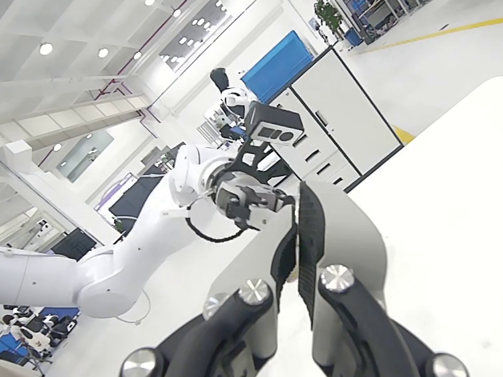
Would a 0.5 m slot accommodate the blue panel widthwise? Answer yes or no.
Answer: yes
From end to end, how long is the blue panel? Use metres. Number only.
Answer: 0.52
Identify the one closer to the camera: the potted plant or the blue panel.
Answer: blue panel
